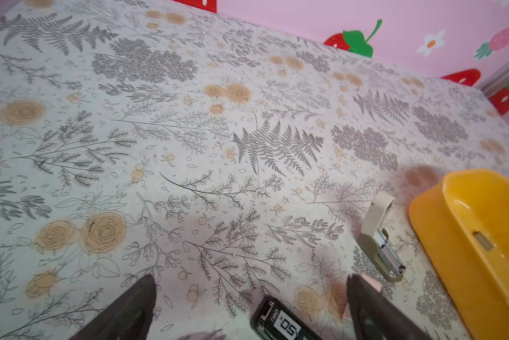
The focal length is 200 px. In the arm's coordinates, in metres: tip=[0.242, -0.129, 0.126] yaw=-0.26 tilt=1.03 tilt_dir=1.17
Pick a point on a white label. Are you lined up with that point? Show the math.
White label: at (285, 324)
Where the gripper would land, going straight down: (223, 294)
Gap right in the picture ≈ 0.050 m
Gap up in the picture ≈ -0.022 m
Picture right, in the arm's axes = (cos(yaw), sin(yaw)) = (cos(-0.26), sin(-0.26)) = (0.966, -0.257)
Picture up, in the arm's axes = (-sin(yaw), cos(yaw)) = (0.257, 0.966)
Move = gap right × picture right + gap up × picture up = 0.050 × (0.966, -0.257) + (-0.022) × (0.257, 0.966) = (0.043, -0.034) m
Target = tip + move = (0.242, -0.129) + (0.043, -0.034) = (0.285, -0.163) m
Length of the move = √(0.043² + (-0.034)²) = 0.055 m
Lined up (within 0.02 m)? 0.055 ≥ 0.02, so no
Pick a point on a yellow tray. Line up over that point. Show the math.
Yellow tray: at (476, 205)
Where the gripper would land, going straight down: (223, 294)
Gap right in the picture ≈ 0.397 m
Gap up in the picture ≈ 0.114 m
Picture right, in the arm's axes = (cos(yaw), sin(yaw)) = (cos(-0.26), sin(-0.26)) = (0.966, -0.257)
Picture up, in the arm's axes = (-sin(yaw), cos(yaw)) = (0.257, 0.966)
Move = gap right × picture right + gap up × picture up = 0.397 × (0.966, -0.257) + 0.114 × (0.257, 0.966) = (0.413, 0.008) m
Target = tip + move = (0.242, -0.129) + (0.413, 0.008) = (0.655, -0.121) m
Length of the move = √(0.413² + 0.008²) = 0.413 m
Lined up before the move (within 0.02 m)? 0.413 ≥ 0.02, so no
